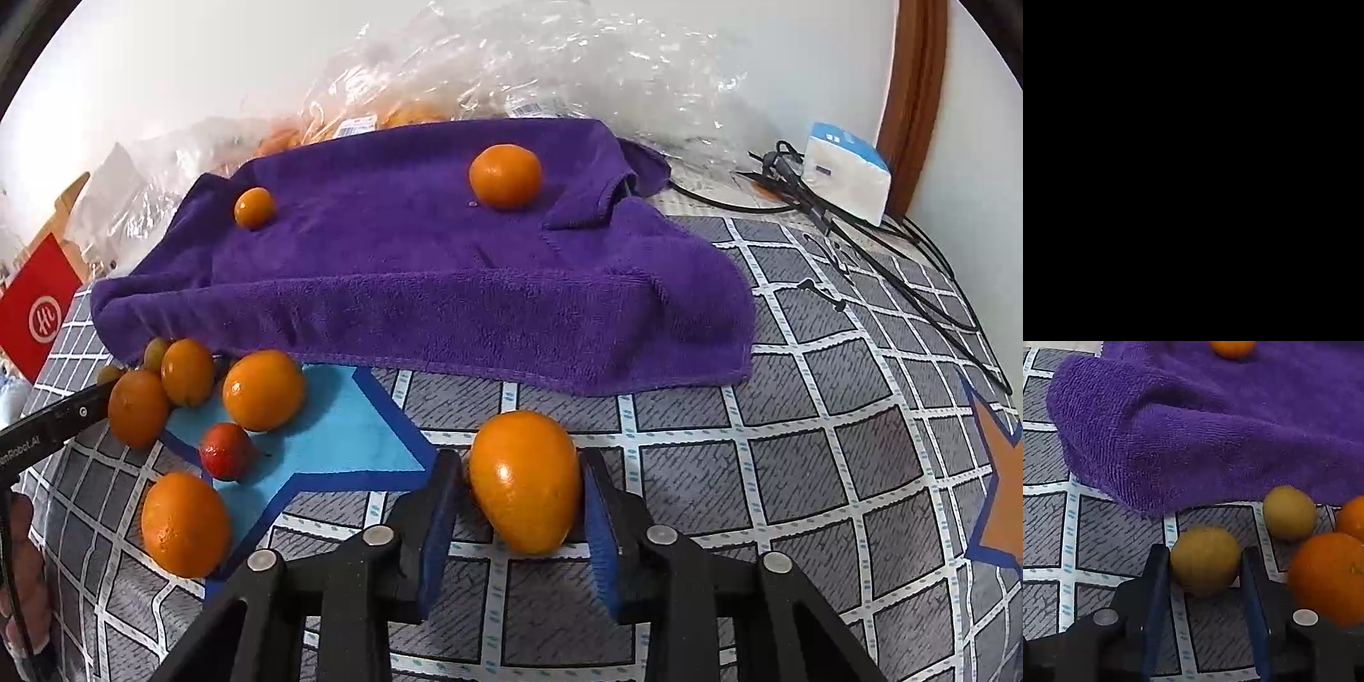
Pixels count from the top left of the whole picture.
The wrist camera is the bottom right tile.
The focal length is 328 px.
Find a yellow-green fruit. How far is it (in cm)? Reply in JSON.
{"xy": [1203, 570], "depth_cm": 10.7}
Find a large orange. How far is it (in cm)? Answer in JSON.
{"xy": [1334, 577], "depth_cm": 10.7}
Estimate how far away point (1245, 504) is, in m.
0.151
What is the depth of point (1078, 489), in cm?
13.0
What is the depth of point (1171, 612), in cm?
11.1
